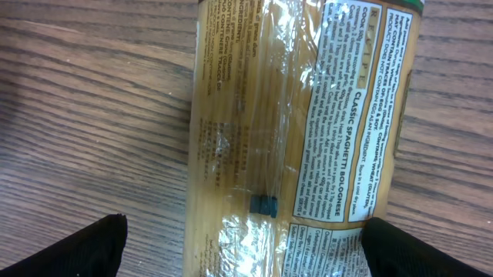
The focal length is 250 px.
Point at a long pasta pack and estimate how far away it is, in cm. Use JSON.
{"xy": [303, 61], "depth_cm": 8.0}
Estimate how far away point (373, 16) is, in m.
0.08
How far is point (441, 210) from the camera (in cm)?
11.7
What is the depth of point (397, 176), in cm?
11.7
